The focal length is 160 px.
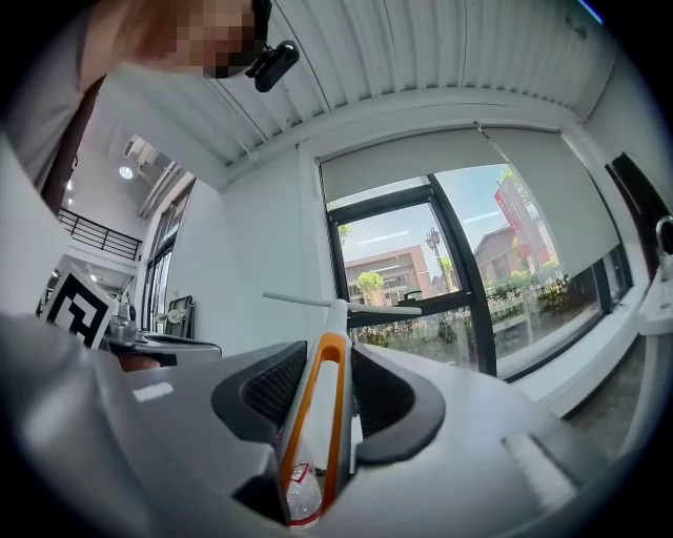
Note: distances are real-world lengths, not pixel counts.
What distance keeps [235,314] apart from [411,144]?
210.5 cm

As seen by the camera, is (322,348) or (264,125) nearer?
(322,348)

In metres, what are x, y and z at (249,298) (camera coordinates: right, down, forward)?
(-0.601, 0.248, 1.062)

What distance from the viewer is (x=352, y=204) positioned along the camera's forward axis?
48.77 inches

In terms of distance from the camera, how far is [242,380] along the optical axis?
0.158 ft

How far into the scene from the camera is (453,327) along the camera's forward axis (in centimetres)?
87.0

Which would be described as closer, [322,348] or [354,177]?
[322,348]

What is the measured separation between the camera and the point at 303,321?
2.869 ft

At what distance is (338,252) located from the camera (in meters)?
1.188

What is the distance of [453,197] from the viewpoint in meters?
0.983

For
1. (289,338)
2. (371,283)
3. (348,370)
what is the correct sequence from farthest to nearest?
(371,283), (289,338), (348,370)

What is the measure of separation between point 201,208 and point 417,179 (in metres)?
2.643

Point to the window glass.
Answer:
(422, 273)

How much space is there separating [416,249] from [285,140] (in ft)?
5.148

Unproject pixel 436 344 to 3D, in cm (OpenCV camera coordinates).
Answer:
(69.4, 53.0, 88.3)

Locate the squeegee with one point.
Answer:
[343,308]

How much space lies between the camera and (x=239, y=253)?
122.1cm

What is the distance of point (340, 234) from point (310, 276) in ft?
1.744

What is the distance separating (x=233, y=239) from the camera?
4.268 ft
